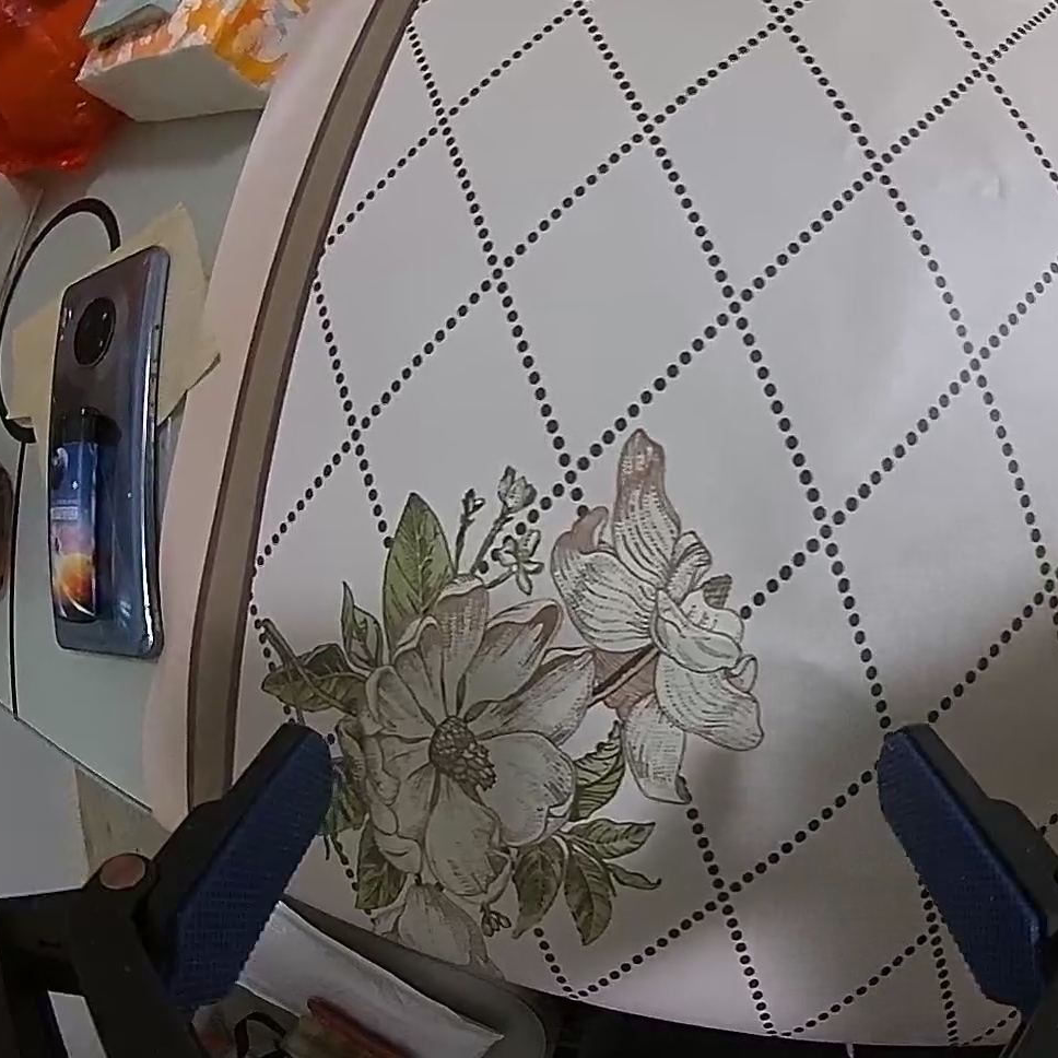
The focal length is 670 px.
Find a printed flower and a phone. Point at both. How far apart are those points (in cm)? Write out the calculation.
Printed flower: pixel (630, 576), depth ≈ 17.4 cm
Phone: pixel (107, 330), depth ≈ 20.3 cm
Difference across the image ≈ 22.2 cm
Depth difference = 20.3 - 17.4 = 2.9 cm
Distance = √(difference across the image² + depth difference²) = √(22.2² + 2.9²) = 22.4 cm
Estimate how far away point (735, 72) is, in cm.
16.7
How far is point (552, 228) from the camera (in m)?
0.178
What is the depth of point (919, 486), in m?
0.160
